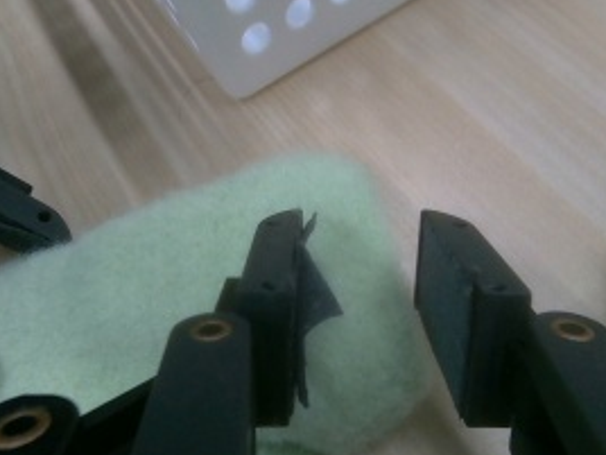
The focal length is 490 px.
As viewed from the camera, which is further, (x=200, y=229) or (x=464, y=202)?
(x=464, y=202)

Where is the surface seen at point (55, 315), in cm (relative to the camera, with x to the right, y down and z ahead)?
(-5.7, 2.0, 11.5)

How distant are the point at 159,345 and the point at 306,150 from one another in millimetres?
77

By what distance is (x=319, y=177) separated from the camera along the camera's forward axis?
0.100m

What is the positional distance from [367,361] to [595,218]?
77 mm

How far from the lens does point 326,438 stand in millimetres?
90

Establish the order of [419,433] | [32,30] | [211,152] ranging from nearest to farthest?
[419,433], [211,152], [32,30]

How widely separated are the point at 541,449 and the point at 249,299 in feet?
0.142

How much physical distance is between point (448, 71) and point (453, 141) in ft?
0.085

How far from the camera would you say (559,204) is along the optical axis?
0.126 metres

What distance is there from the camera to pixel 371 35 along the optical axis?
0.531 ft

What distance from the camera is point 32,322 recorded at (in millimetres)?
116

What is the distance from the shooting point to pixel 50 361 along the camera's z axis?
99 mm

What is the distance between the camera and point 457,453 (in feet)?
0.352

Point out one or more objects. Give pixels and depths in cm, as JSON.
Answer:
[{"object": "mitten", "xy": [177, 275], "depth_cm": 9.5}]

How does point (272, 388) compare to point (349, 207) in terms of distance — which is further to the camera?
point (349, 207)

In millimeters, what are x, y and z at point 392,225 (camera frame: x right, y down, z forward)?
(24, -1, 132)

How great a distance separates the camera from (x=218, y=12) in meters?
0.127
